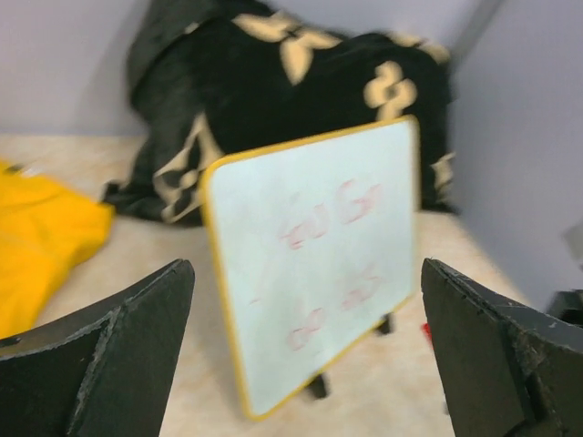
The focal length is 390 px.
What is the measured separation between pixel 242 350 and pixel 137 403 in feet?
0.96

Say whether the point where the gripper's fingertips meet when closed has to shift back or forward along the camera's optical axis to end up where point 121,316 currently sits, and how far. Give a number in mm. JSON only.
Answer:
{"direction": "back", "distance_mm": 55}

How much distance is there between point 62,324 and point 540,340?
0.325 ft

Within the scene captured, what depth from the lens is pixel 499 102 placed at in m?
0.83

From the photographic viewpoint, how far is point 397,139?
520 mm

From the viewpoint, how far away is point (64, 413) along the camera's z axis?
0.07 meters

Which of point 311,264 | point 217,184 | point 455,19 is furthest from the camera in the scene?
point 455,19

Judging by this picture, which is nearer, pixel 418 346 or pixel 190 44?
pixel 190 44

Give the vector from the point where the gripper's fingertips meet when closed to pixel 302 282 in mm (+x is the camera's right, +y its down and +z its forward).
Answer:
(7, 51, 280)

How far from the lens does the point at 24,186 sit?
1.626 ft

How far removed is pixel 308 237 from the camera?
425mm

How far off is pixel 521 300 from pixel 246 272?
0.62 metres

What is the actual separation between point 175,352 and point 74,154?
60.4 cm

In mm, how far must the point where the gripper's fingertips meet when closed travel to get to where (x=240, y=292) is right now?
234

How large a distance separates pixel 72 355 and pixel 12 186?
51.3 centimetres

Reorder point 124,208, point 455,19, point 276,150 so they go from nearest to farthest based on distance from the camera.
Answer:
1. point 276,150
2. point 124,208
3. point 455,19

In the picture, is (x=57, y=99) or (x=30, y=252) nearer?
(x=30, y=252)

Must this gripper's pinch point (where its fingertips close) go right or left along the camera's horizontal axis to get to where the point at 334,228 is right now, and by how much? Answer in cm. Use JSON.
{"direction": "right", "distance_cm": 4.4}

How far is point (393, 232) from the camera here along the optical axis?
54.5cm

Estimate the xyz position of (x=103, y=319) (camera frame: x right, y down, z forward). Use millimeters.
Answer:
(-42, 23, 90)

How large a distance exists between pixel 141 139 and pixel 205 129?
239 millimetres

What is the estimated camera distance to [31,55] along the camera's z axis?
22.16 inches

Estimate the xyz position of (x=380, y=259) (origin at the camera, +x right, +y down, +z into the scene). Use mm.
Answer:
(122, 57, 533)

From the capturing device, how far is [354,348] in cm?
54.6

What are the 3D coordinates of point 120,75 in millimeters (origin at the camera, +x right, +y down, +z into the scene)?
(-270, -227, 630)

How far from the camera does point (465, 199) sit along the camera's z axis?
923 mm

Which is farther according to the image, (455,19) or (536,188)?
(455,19)
